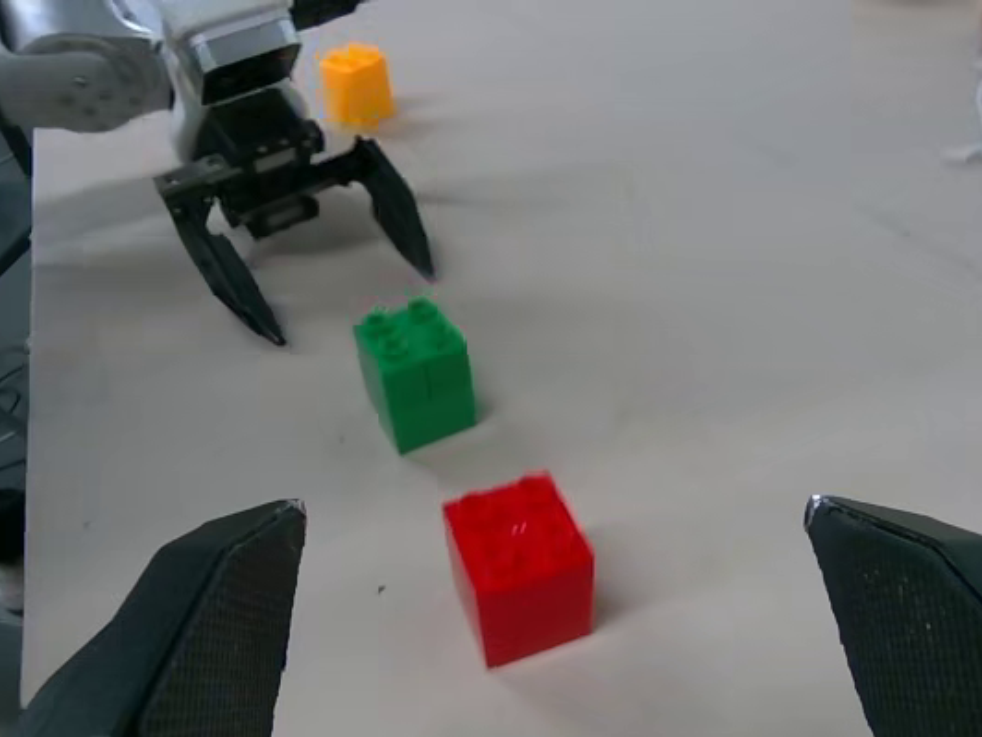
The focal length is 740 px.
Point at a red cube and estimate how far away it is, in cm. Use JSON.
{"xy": [523, 562], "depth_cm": 17.3}
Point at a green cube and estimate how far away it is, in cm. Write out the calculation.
Location: (412, 351)
Edges: (400, 308), (437, 438)
Span in the image = √((437 − 400)² + (438 − 308)²) = 135 px
Actual span ≈ 4.6 cm
Depth = focal length × actual span ÷ span in the image = 740 × 4.6 ÷ 135 = 25.2 cm
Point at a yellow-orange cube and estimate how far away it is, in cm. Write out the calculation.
Location: (355, 74)
Edges: (351, 44), (362, 128)
Span in the image = √((362 − 351)² + (128 − 44)²) = 85 px
Actual span ≈ 5.0 cm
Depth = focal length × actual span ÷ span in the image = 740 × 5.0 ÷ 85 = 43.5 cm
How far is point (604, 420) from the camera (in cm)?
25.9
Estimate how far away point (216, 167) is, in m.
0.30
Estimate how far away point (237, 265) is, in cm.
30.2
